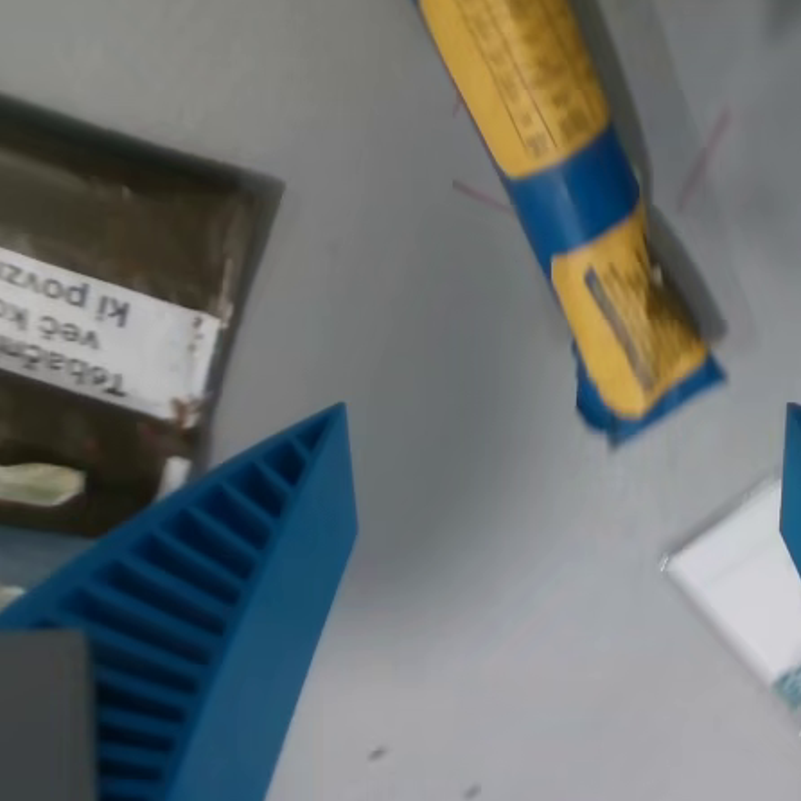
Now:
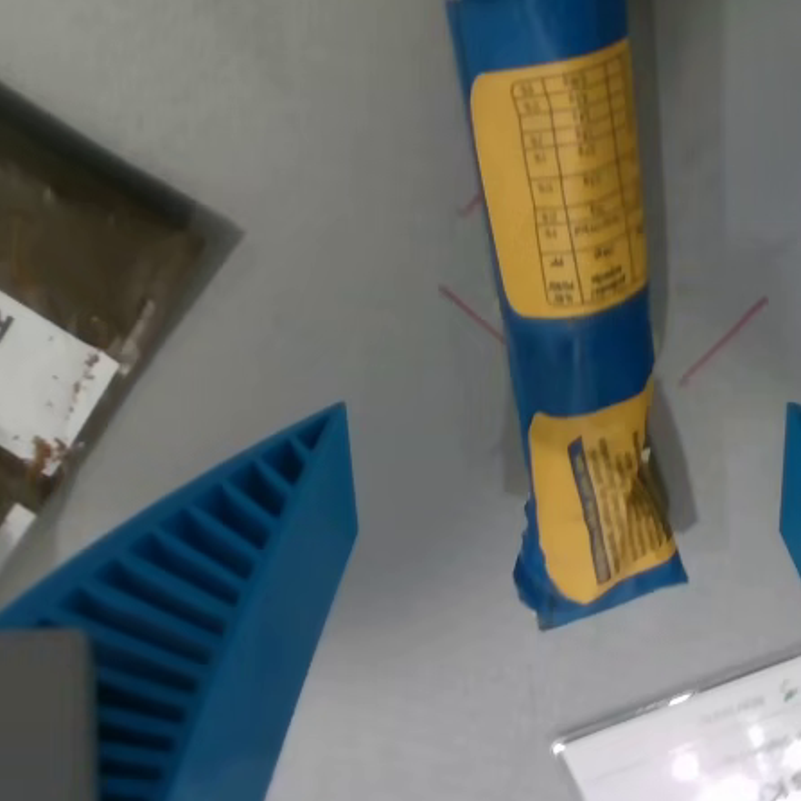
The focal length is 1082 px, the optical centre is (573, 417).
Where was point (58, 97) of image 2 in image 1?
[111, 114]
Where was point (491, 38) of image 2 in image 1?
out of view
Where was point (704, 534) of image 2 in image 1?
[738, 337]
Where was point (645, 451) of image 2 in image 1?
[655, 268]
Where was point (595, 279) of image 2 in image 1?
[561, 125]
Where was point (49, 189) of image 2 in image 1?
[125, 189]
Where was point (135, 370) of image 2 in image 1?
[233, 322]
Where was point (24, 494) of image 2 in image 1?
[174, 447]
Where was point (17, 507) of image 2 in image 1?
[170, 460]
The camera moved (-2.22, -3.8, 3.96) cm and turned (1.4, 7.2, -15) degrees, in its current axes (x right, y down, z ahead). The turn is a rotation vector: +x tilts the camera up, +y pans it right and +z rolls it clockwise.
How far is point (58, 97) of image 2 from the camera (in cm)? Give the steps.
Same point in image 1: (111, 114)
Lens distortion: small
Without the rotation = (111, 114) rotated by (-1.4, -7.2, 15) degrees = (45, -8)
Disparity in y = -8 - 97 = -105 px
Pixels from centre = -8 - 417 = -425 px
Depth = (focal length × move down - pixels from centre × move ahead) / disparity = (1082 × (-3.8) - (-425) × 3.96) / (-105) = (-4111.6 - (-1683)) / (-105) = -2428.6 / (-105) = 23.1 cm
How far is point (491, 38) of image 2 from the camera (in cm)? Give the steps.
Same point in image 1: out of view, so can't triangulate
Depth by eye ≈ 20.6 cm
